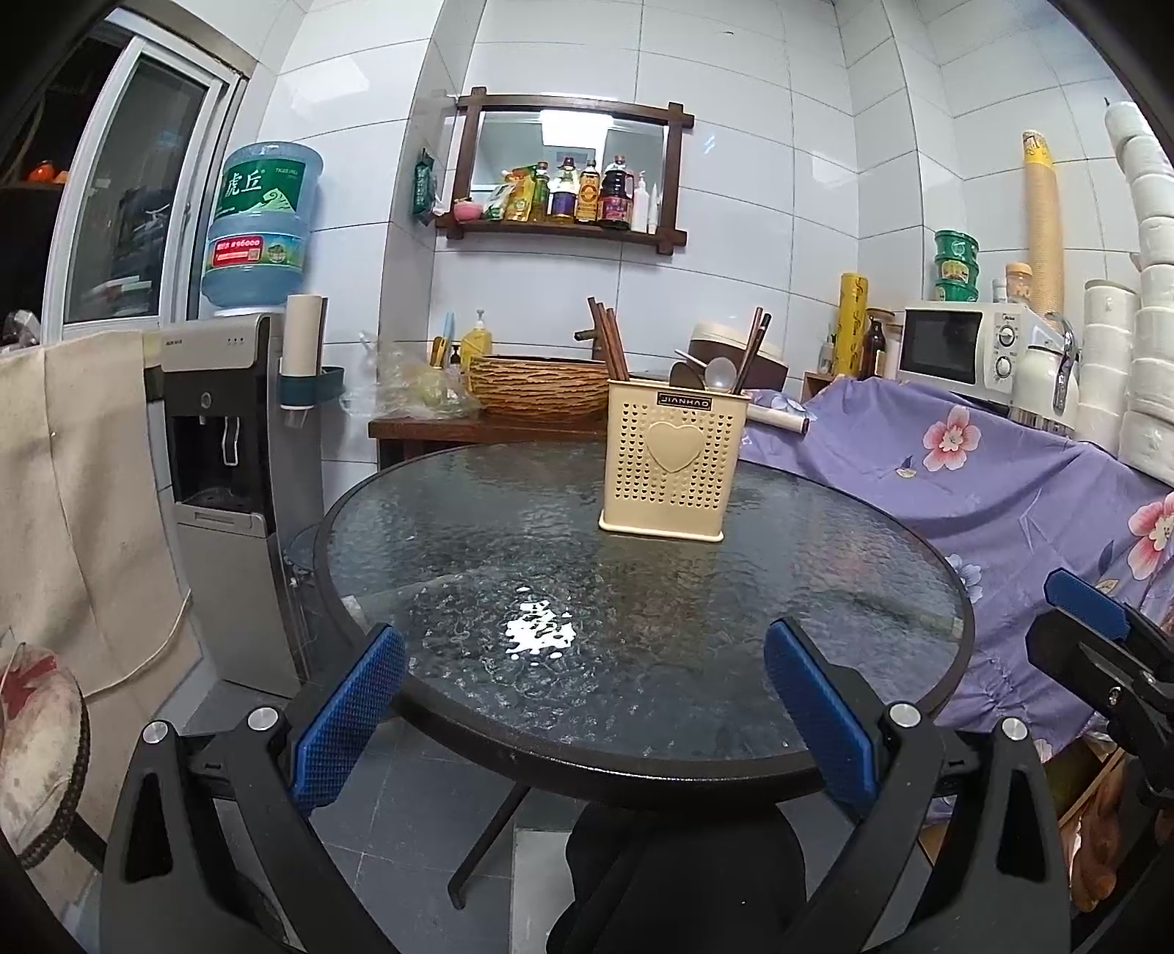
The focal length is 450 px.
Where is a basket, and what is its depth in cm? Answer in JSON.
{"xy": [674, 442], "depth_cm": 43.4}
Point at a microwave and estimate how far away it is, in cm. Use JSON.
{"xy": [947, 343], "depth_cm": 83.6}
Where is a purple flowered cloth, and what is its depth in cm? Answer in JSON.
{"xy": [931, 472], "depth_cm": 76.4}
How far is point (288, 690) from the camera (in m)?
0.903
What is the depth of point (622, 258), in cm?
128.2
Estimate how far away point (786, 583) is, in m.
0.391
